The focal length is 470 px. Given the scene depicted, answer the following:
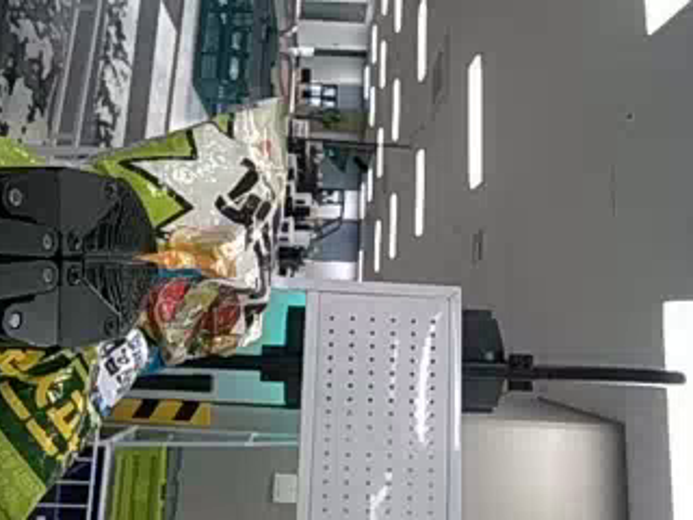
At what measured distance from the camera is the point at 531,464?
7.140 ft

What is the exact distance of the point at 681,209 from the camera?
77.93 inches

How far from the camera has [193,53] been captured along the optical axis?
1.640 meters

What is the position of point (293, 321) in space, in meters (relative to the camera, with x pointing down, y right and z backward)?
(0.202, -0.177, -1.537)

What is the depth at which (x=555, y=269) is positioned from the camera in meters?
2.868

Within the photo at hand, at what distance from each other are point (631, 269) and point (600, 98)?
37.59 inches

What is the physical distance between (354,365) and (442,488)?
179 mm

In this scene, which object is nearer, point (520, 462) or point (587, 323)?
point (520, 462)

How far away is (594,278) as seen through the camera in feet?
8.216

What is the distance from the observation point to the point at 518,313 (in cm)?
324.0

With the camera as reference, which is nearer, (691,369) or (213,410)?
(691,369)

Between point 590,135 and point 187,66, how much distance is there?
2.134 m

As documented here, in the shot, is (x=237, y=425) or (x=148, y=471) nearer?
(x=148, y=471)

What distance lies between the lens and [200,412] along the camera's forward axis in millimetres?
2111

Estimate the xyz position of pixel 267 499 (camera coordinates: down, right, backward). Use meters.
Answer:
(1.067, -0.354, -2.066)

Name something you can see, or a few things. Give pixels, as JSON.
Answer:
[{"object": "green bag", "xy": [217, 180]}]

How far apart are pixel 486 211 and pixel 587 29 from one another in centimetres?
148.4

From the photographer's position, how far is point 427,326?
0.587m
